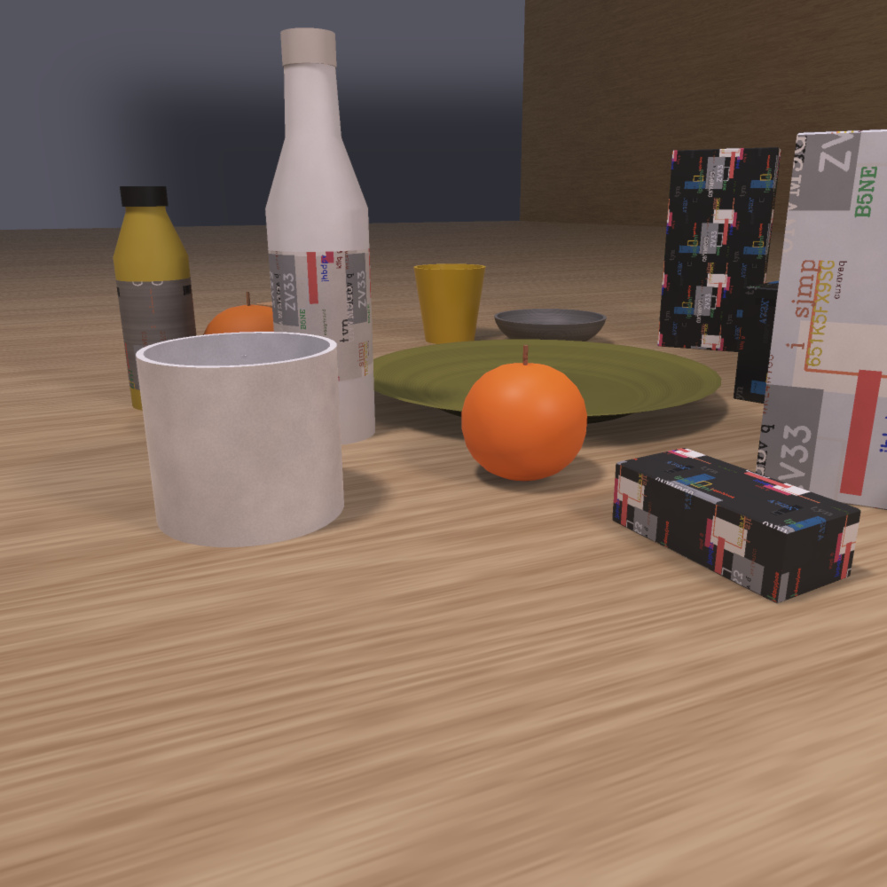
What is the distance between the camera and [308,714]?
0.225 metres

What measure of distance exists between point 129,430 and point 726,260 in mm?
549

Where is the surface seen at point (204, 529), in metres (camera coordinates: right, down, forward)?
(-0.103, 0.037, 0.333)

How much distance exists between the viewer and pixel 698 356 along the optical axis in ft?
2.407

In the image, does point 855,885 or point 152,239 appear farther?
point 152,239

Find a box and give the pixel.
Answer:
[737,521]

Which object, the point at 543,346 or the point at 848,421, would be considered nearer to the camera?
the point at 848,421

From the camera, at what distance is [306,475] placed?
0.340 m

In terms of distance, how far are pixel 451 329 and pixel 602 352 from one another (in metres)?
0.184

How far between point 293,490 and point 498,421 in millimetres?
107

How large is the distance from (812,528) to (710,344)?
510 millimetres

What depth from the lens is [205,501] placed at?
329 millimetres

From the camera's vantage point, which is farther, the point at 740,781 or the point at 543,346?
the point at 543,346

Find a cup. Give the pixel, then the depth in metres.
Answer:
(449, 301), 0.779 metres

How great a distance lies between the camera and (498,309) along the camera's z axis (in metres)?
1.056

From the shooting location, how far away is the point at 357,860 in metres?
0.175

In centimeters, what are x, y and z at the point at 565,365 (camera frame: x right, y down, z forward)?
(10.4, -6.6, 65.9)

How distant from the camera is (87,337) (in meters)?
0.853

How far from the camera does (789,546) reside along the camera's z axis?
27.8cm
